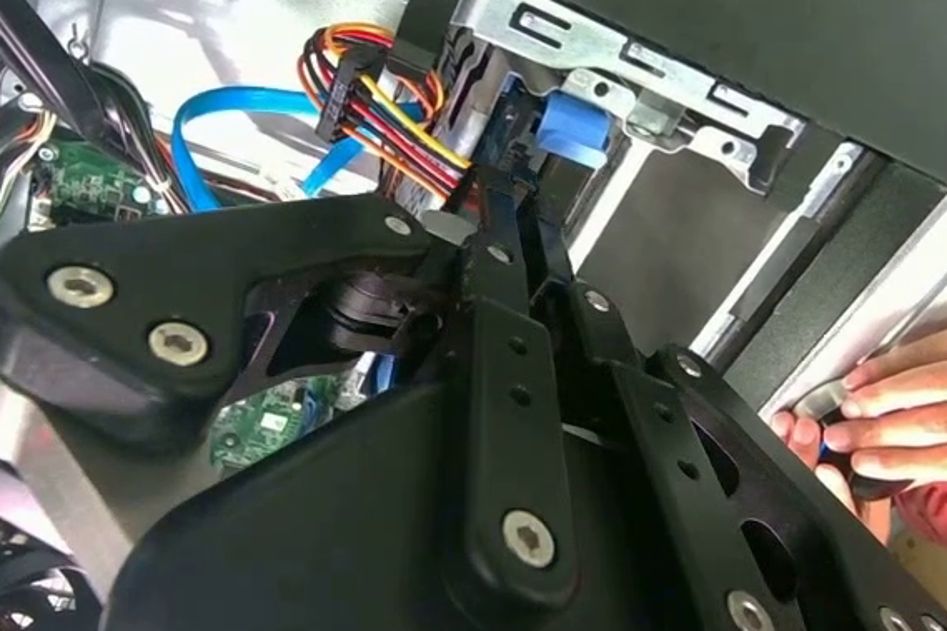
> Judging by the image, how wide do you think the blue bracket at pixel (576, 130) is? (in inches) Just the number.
0.7
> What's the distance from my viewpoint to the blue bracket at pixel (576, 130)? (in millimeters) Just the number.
155
